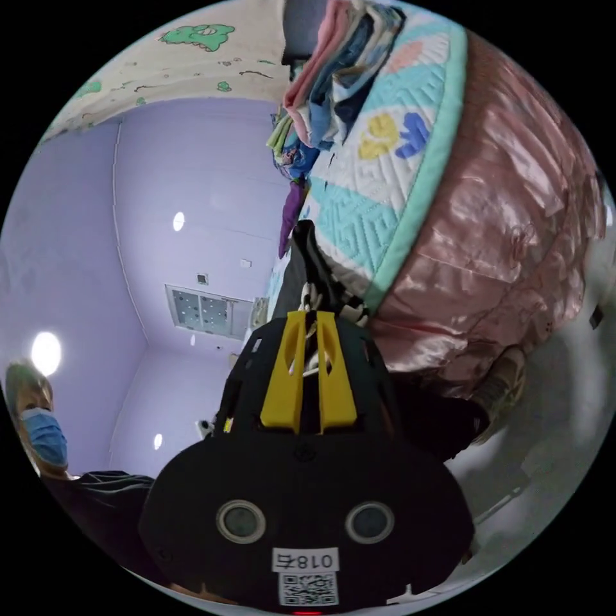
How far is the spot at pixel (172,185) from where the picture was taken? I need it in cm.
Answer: The camera is 123.8 centimeters from the spot at pixel (172,185).
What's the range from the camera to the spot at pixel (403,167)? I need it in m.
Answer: Roughly 0.115 meters.
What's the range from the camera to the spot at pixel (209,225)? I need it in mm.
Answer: It's about 1587 millimeters away.
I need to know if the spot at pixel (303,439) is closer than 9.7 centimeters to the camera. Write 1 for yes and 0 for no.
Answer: 1
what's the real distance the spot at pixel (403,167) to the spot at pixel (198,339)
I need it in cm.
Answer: Somewhere around 328.5 centimeters.
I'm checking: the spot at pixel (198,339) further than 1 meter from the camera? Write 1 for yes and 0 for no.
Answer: 1
